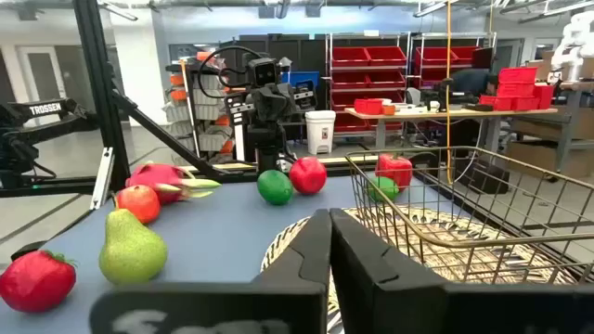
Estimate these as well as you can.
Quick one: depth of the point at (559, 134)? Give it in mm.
2838 mm
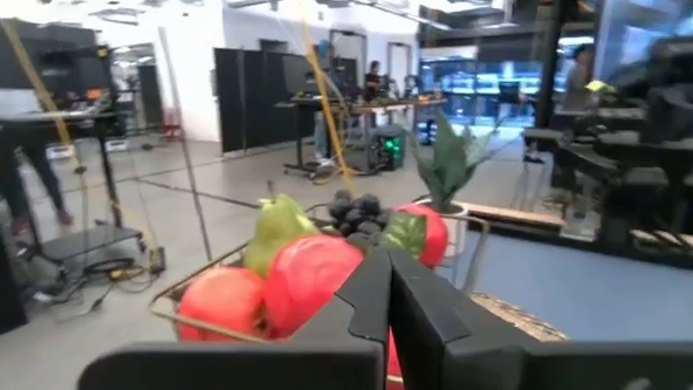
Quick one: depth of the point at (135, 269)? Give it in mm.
2399 mm
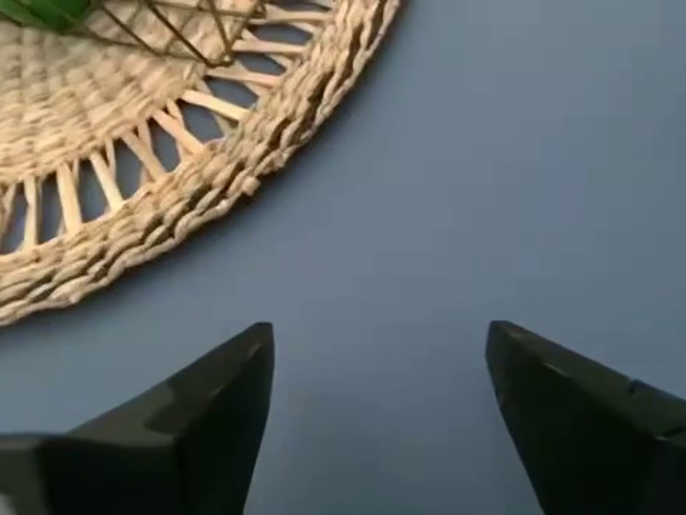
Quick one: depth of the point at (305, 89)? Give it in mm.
157 mm
